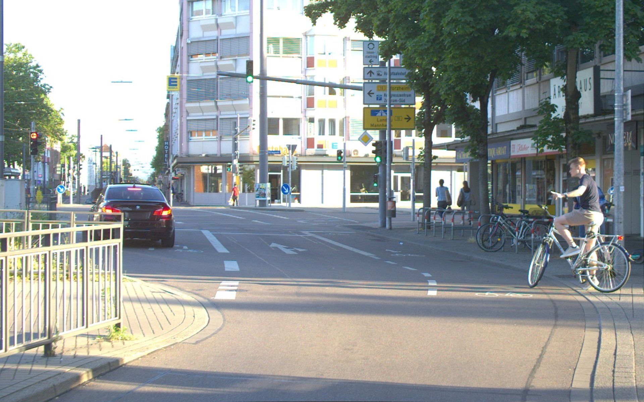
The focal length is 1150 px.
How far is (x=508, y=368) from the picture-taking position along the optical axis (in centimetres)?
934

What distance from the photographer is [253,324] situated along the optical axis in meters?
11.8

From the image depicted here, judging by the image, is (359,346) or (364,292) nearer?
(359,346)

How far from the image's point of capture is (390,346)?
10.4 meters

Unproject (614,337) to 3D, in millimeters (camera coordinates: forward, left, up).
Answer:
(11351, -2907, -1382)

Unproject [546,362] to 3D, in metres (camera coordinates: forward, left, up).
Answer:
(9.76, -1.92, -1.40)

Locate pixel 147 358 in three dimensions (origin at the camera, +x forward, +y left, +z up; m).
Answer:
(9.13, 1.37, -1.27)

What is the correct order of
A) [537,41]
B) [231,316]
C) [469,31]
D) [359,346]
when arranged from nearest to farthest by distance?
[359,346] < [231,316] < [469,31] < [537,41]

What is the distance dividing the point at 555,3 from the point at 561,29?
35.1 inches

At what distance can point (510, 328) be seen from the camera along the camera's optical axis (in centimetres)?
1197

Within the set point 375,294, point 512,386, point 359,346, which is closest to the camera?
point 512,386

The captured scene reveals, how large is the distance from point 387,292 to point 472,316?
292cm

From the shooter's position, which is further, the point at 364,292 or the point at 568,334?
the point at 364,292

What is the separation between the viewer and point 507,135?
124ft

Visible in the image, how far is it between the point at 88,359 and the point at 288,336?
2614mm

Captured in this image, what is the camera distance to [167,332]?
430 inches

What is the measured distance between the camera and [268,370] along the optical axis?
8991mm

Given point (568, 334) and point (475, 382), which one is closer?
point (475, 382)

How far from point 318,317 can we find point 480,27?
10324 millimetres

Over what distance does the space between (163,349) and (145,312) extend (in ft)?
9.08

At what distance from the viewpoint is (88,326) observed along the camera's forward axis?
9.31 m

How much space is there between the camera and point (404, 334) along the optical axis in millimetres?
11300

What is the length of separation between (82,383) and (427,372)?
273cm
